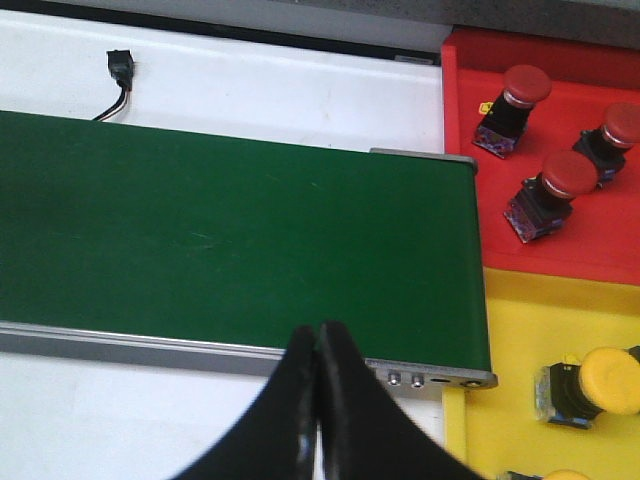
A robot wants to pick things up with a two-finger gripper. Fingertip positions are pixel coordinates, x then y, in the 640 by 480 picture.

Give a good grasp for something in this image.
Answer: [[480, 94], [545, 123]]

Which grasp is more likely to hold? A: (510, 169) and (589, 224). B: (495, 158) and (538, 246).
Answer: A

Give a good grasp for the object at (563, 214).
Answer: [[517, 169], [587, 218]]

